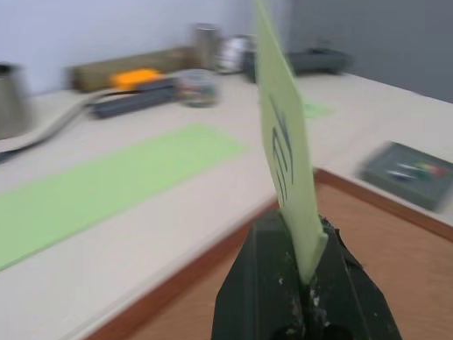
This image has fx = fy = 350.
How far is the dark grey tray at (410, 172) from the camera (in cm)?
36.6
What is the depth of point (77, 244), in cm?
26.6
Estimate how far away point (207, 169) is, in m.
0.367
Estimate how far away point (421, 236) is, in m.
0.280
